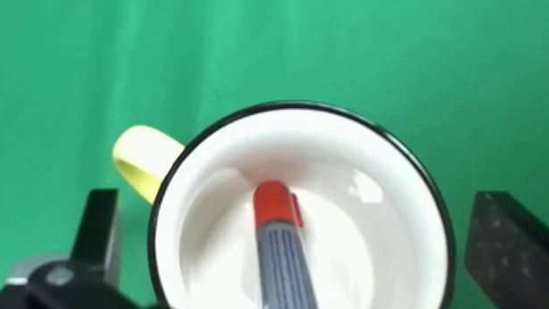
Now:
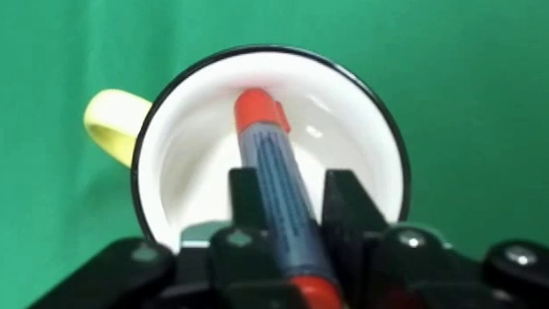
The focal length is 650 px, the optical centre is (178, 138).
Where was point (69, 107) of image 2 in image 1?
[90, 139]
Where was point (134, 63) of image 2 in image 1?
[160, 99]
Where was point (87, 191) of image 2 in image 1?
hidden
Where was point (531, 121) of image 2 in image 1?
out of view
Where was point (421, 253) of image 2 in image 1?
on the gripper
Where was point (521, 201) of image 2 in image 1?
out of view
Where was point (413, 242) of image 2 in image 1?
on the gripper
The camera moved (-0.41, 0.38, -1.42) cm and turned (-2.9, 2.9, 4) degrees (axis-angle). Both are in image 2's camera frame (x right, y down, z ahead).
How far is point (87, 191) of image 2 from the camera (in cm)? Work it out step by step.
In image 1: hidden, so can't triangulate
Estimated depth ≈ 31.3 cm
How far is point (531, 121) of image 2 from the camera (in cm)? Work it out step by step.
In image 1: out of view, so can't triangulate
Estimated depth ≈ 31.0 cm
